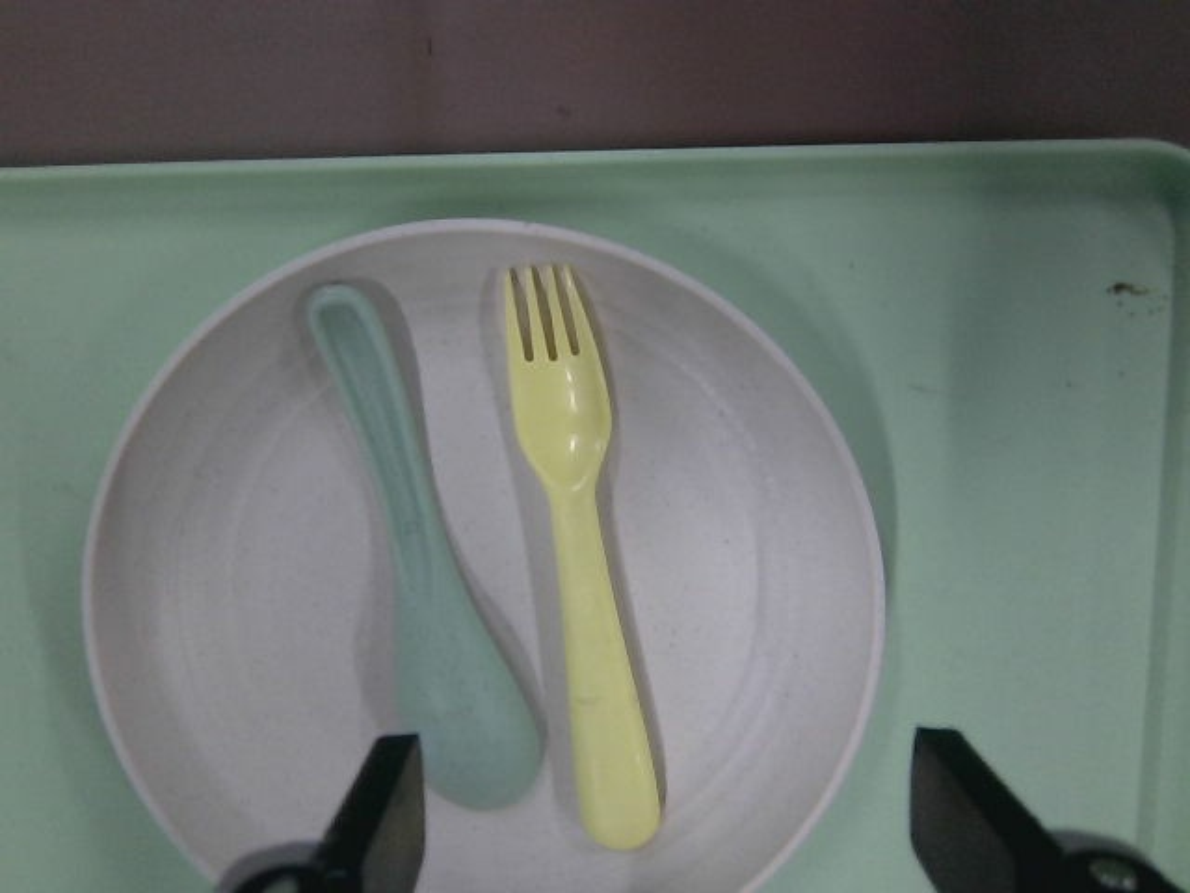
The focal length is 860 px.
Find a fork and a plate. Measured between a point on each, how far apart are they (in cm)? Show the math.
Fork: pixel (555, 371), depth ~ 21.8 cm
Plate: pixel (237, 575), depth ~ 23.2 cm
Difference across the image ~ 10.2 cm
Depth difference = 23.2 - 21.8 = 1.4 cm
Straight-line distance = sqrt(difference across the image**2 + depth difference**2) = sqrt(10.2**2 + 1.4**2) = 10.3 cm
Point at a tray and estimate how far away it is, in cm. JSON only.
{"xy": [973, 298], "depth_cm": 23.2}
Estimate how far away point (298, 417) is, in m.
0.23
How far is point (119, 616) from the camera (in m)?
0.21
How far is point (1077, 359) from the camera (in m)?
0.23
